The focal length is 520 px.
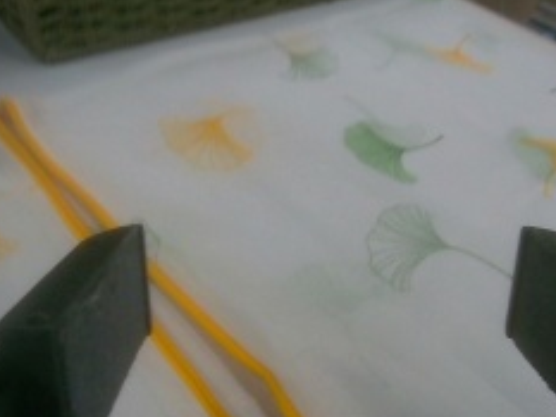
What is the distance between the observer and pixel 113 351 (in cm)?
8.1

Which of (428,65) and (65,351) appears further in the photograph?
(428,65)

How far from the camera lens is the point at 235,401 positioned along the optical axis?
6.80 inches

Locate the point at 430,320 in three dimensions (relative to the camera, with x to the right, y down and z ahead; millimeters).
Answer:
(62, 45, 208)

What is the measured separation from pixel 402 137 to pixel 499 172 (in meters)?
0.06

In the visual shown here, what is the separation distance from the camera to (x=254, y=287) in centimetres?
20.9

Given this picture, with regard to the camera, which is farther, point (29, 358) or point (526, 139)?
point (526, 139)

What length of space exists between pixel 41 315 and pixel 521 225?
0.25 m

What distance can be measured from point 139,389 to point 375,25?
1.102 ft

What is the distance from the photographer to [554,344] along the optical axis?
88 mm

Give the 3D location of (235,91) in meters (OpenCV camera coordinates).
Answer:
(-0.026, -0.070, 0.315)

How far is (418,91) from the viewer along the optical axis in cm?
34.4

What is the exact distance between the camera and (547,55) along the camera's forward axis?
410 mm

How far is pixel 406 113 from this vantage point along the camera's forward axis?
32.3cm

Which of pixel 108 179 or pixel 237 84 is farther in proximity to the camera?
pixel 237 84

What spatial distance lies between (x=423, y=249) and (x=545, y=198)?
90mm

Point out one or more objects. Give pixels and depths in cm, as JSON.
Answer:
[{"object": "zipper", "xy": [204, 318], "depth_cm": 19.4}]

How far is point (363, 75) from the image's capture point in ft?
1.15
